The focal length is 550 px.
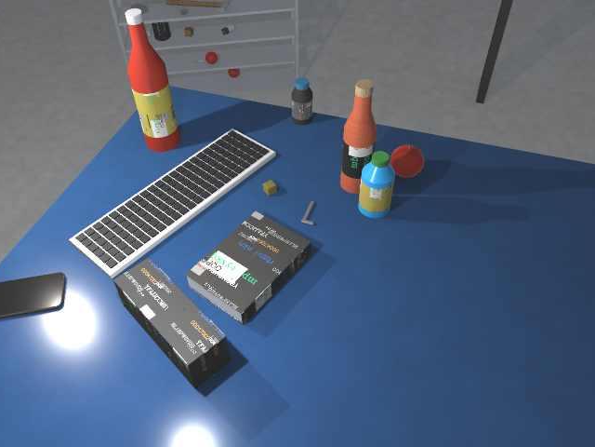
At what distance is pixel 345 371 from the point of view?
2.747 feet

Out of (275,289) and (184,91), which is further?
(184,91)

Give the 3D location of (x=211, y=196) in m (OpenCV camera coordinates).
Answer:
(-0.170, -0.054, 1.078)

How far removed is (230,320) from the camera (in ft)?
2.95

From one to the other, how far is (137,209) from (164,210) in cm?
5.3

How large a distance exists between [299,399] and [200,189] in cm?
47.2

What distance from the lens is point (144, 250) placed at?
3.242 feet

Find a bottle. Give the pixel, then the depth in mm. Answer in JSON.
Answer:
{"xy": [358, 138], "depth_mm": 998}

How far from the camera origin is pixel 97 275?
37.92 inches

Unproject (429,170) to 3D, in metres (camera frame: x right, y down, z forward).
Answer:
(0.268, -0.108, 1.142)

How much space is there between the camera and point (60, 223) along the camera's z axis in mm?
1051

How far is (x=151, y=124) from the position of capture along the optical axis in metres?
1.14

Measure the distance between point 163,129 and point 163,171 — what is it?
0.293ft

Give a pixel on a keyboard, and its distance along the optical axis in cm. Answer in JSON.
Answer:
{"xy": [170, 202], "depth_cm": 106.2}

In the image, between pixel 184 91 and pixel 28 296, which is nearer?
pixel 28 296

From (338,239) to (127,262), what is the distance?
1.260 ft

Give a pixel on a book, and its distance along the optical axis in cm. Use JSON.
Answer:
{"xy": [248, 266], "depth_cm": 93.2}

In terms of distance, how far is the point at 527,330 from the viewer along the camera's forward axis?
0.89 m

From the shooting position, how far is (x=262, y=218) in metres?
1.01
